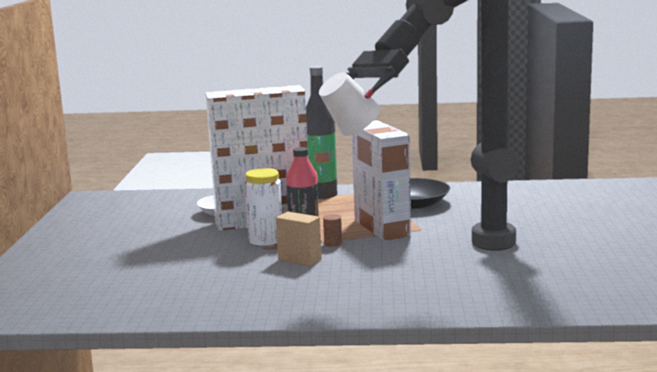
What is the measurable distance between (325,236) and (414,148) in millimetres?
3487

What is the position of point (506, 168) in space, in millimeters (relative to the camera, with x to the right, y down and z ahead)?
(335, -33, 1815)

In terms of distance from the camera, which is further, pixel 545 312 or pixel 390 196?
pixel 390 196

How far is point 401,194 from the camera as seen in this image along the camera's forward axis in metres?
1.914

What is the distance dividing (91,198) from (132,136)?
12.085ft

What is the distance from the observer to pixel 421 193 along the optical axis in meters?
2.206

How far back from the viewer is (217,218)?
201.9cm

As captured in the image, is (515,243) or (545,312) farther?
(515,243)

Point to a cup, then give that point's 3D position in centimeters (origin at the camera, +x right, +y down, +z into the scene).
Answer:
(348, 104), at (3.4, -14.1, 166.6)

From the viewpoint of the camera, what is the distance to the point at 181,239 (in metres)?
1.985

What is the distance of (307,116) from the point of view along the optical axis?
2179 millimetres

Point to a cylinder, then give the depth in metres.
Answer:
(332, 230), 1.895 metres

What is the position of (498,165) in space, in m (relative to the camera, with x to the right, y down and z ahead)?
(0.319, -0.039, 1.807)

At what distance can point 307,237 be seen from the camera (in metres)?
1.796

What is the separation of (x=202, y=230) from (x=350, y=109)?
0.529 metres

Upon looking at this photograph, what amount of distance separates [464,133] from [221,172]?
3795 mm

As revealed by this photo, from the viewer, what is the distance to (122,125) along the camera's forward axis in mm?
6237

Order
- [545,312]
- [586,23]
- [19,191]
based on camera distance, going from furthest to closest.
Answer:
[586,23]
[19,191]
[545,312]

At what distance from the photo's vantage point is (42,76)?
2189mm
